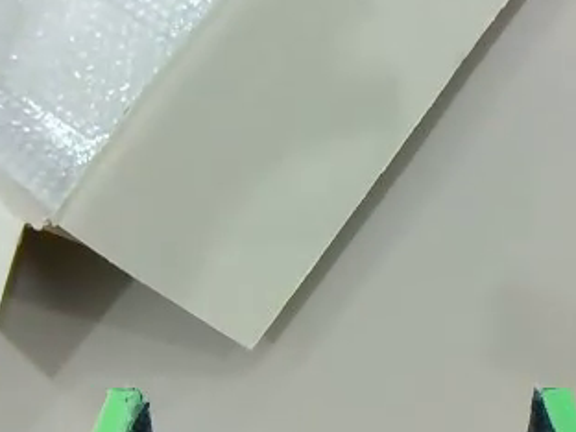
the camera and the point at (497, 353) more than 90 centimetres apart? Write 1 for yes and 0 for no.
0
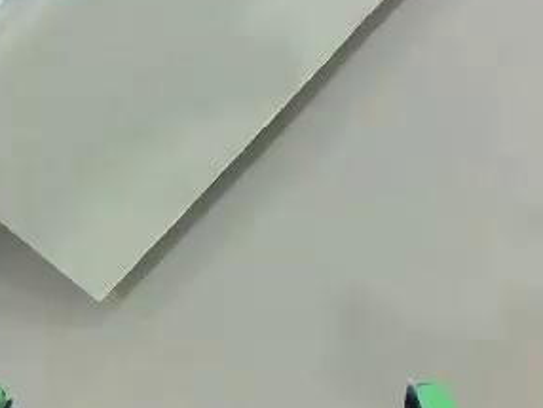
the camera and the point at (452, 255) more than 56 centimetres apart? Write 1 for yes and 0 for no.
0
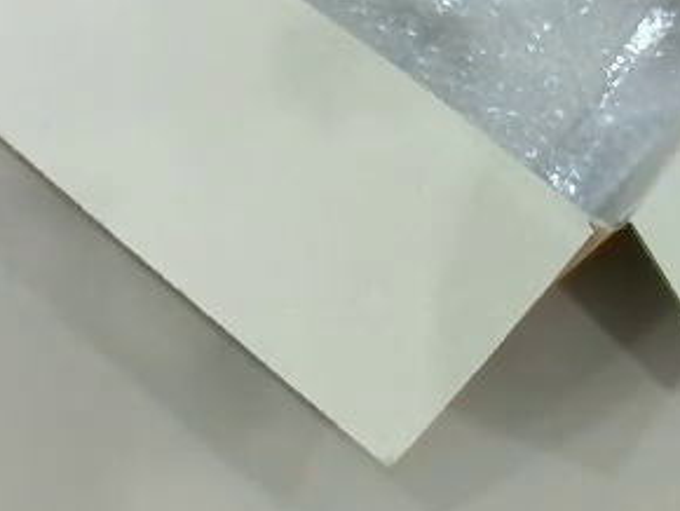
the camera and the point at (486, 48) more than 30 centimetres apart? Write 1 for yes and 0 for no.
1
